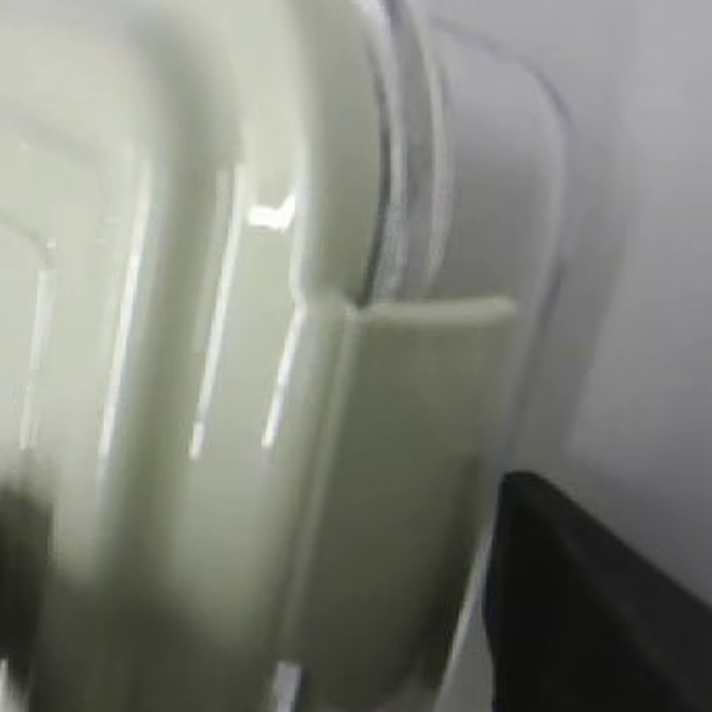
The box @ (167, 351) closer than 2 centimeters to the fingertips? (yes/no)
No
